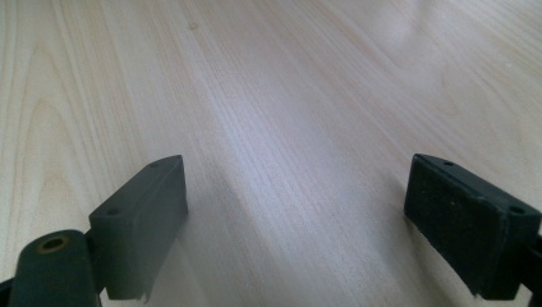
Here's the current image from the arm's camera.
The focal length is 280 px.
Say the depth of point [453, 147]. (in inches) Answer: 4.5
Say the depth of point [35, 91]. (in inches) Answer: 5.2
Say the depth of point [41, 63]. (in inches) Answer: 5.6
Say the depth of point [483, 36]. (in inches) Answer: 5.7
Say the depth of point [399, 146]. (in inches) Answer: 4.5
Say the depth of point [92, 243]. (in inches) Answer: 2.4
